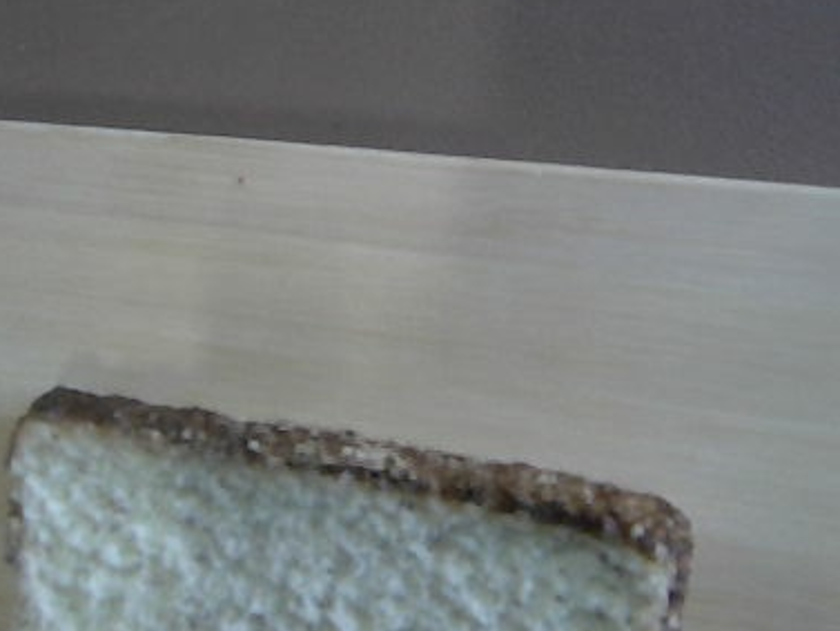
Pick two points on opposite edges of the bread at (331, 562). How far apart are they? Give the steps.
True span: about 10.9 cm
Edge pixels: (9, 553), (686, 572)
Span in the image = sqrt((686 - 9)^2 + (572 - 553)^2) = 677 px
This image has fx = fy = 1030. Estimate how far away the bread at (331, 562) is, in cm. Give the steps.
Depth = focal length * true span / span in the image = 1030 * 10.9 / 677 = 16.6 cm
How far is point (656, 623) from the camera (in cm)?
14.5
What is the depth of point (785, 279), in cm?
15.9
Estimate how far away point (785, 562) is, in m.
0.155
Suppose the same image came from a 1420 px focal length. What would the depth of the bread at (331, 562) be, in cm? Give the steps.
Depth = focal length * true span / span in the image = 1420 * 10.9 / 677 = 22.9 cm
